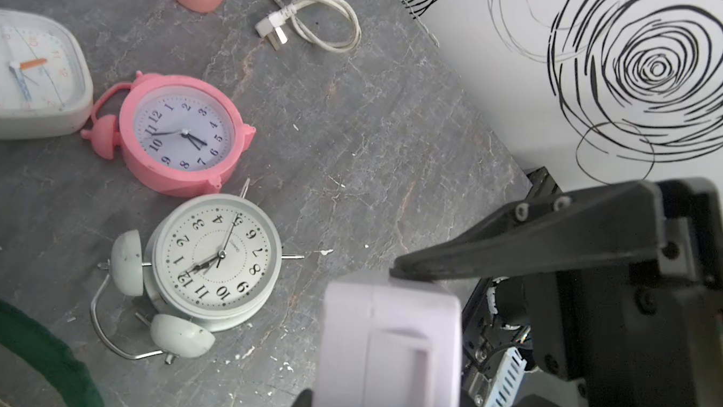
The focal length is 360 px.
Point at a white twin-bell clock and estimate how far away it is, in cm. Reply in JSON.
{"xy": [213, 261], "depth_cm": 31.3}
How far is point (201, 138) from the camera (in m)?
0.357
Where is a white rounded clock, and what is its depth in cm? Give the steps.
Position in the image: (1, 72)
Edge pixels: (0, 8), (0, 139)
Size in pixels = 139 - 8 = 131 px
Actual size ≈ 9.7 cm
Depth = focal length * actual size / size in pixels = 360 * 9.7 / 131 = 26.7 cm
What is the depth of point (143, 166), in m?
0.312
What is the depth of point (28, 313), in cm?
27.1
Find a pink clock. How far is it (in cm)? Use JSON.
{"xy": [180, 133], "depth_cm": 34.4}
